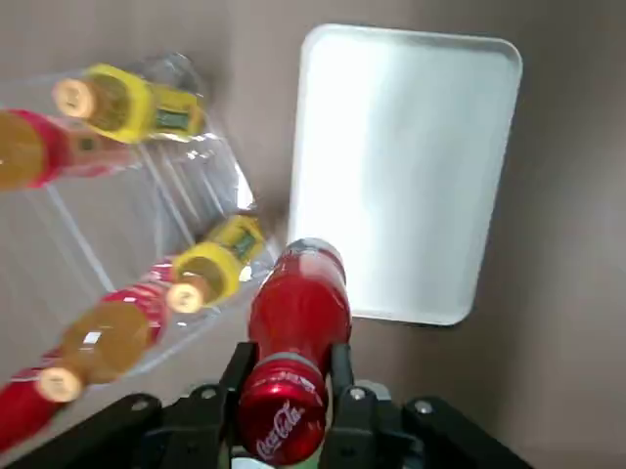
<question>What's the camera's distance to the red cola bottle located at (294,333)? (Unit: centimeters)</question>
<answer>around 14.8 centimeters</answer>
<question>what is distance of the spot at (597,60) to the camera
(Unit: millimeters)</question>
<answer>around 456 millimeters</answer>
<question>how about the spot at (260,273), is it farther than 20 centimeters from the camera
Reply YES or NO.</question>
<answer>YES</answer>
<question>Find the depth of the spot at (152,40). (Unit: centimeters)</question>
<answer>around 48.0 centimeters</answer>
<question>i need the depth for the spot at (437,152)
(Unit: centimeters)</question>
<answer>around 49.5 centimeters</answer>
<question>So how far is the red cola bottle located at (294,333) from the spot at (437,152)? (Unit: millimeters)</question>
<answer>around 414 millimeters</answer>
